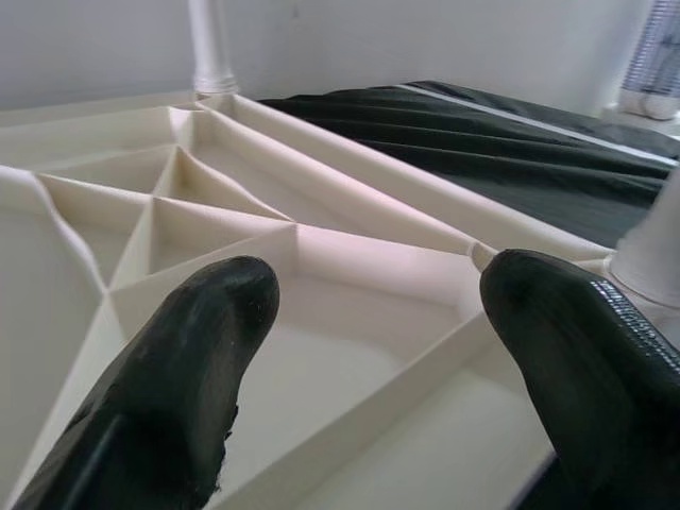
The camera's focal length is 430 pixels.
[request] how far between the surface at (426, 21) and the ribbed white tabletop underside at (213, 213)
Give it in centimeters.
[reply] I get 72.1cm.
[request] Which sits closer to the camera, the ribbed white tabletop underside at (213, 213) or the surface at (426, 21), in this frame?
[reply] The ribbed white tabletop underside at (213, 213) is nearer the lens.
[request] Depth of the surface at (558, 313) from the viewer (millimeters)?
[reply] It's roughly 73mm from the lens.
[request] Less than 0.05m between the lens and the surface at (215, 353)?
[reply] No
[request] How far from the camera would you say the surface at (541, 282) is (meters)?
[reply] I'd say 0.080m.
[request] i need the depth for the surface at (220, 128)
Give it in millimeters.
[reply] Estimated at 473mm.
